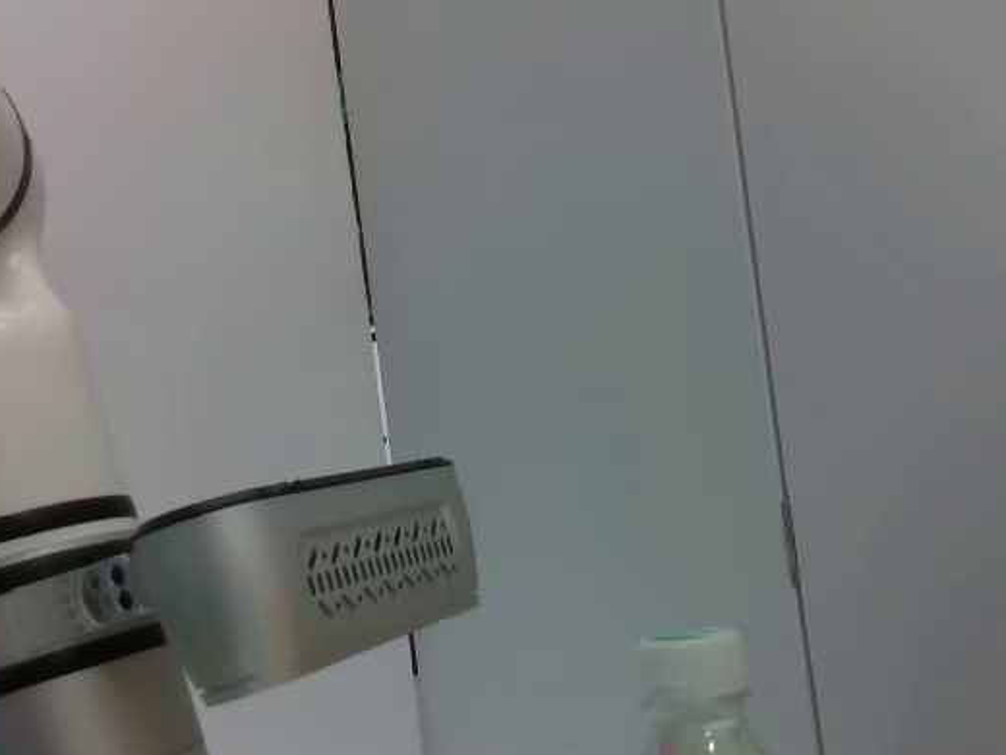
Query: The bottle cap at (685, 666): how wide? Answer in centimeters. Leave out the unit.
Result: 2.0
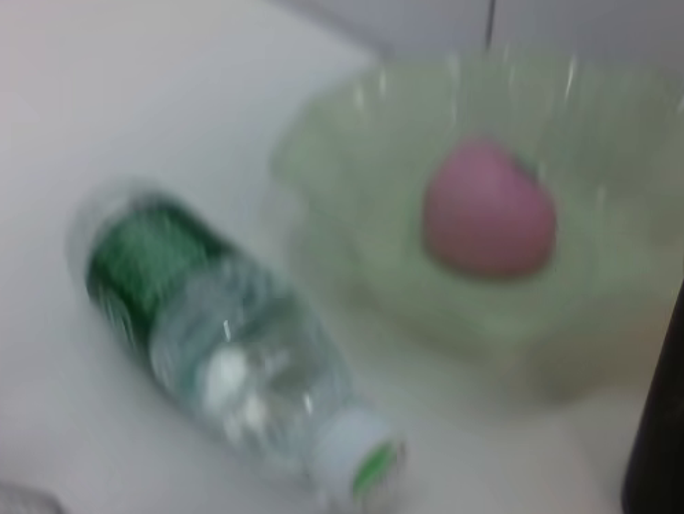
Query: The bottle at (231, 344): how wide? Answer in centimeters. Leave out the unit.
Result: 6.0
